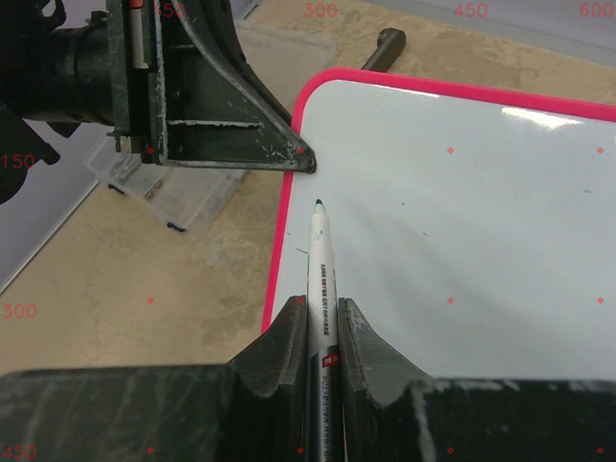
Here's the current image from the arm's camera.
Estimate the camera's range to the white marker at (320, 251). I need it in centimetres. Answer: 15.0 centimeters
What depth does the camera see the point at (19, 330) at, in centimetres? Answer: 49.3 centimeters
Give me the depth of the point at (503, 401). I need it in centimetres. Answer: 3.2 centimeters
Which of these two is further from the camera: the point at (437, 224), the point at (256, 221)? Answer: The point at (256, 221)
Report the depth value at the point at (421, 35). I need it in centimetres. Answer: 45.2 centimeters
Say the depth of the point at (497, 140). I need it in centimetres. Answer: 18.1 centimeters
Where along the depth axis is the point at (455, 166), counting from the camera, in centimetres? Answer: 19.3 centimeters
